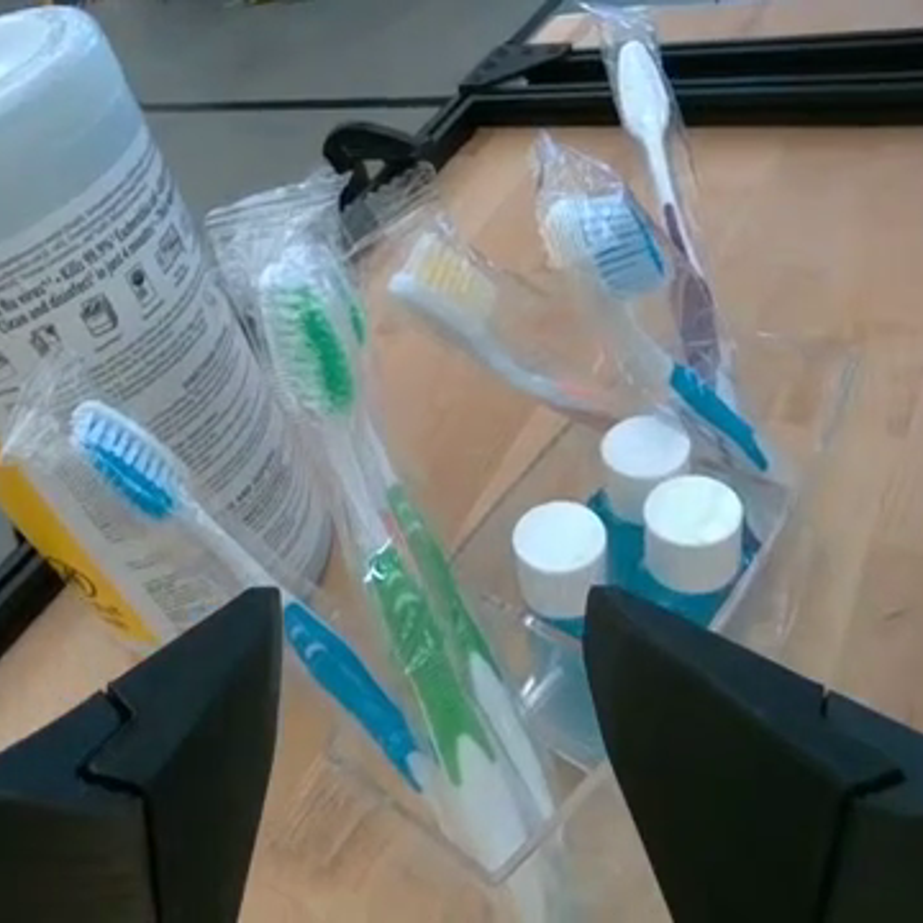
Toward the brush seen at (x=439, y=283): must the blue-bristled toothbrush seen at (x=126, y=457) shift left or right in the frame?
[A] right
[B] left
[A]
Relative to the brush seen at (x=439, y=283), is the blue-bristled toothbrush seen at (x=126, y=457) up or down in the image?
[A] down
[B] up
[A]
